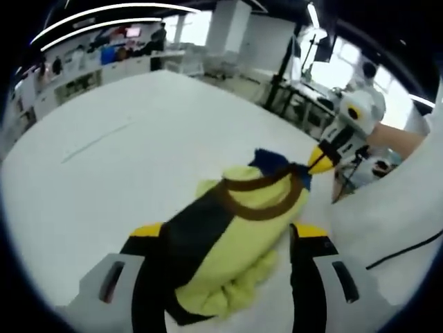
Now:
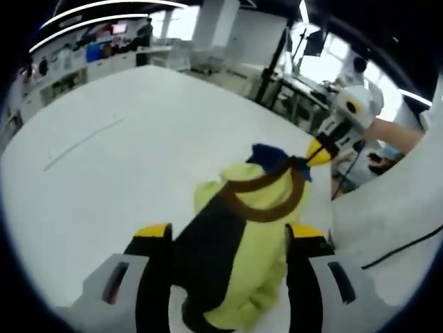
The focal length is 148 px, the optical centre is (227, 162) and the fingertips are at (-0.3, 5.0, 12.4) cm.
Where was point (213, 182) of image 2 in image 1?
[213, 180]
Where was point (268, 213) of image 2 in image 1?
[259, 212]
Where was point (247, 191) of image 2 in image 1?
[242, 190]
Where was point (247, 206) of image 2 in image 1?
[238, 204]
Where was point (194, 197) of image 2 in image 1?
[196, 193]
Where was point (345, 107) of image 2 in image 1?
[347, 113]
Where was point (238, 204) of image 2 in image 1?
[230, 201]
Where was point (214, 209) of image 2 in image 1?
[205, 204]
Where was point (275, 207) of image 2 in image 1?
[267, 207]
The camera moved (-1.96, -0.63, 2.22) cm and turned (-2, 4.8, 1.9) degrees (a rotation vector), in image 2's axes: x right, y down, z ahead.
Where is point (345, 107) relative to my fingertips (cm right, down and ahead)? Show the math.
Same point in image 1: (347, 113)
Lens distortion: too large to triangulate
Depth: about 17.7 cm
Right of the camera: about 20.1 cm
Down from the camera: about -9.4 cm
Offset = (right, down, depth) - fingertips = (20.1, -9.4, 17.7) - (-0.3, 5.0, 12.4) = (20.4, -14.4, 5.3) cm
Between the fingers? no
